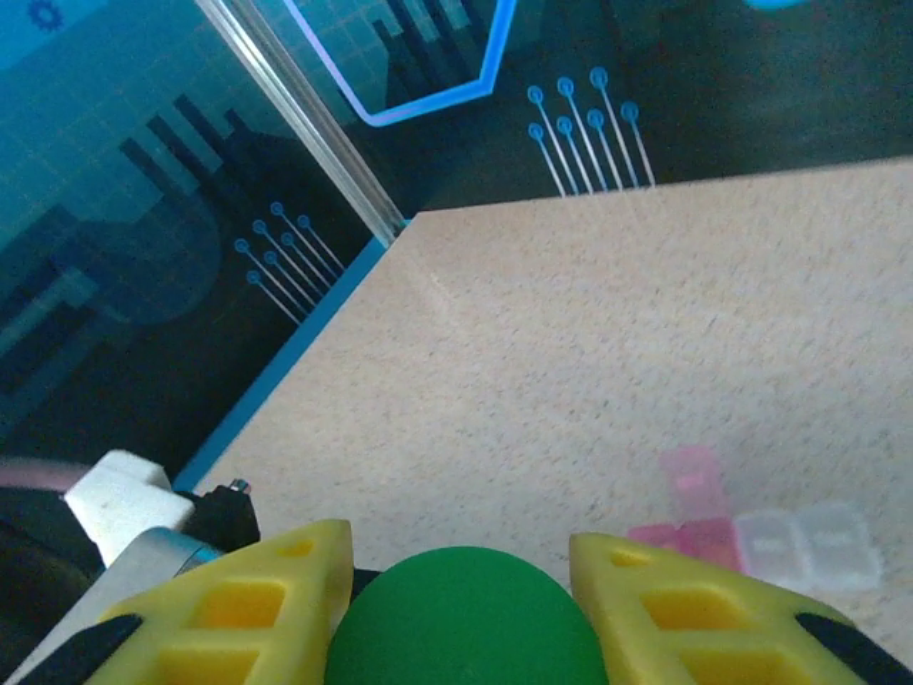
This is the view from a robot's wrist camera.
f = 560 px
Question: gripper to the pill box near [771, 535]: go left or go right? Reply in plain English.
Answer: Compared with the jaws, the pill box near [771, 535] is off to the right.

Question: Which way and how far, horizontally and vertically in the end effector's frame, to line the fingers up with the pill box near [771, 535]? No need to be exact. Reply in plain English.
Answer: In gripper coordinates, pointing the fingers straight at the pill box near [771, 535] calls for a shift of 16cm to the right and 14cm down.

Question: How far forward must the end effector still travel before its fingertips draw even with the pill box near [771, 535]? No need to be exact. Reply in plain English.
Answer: The pill box near [771, 535] lies ahead of the gripper tips, along the gripper axis, by 14cm.

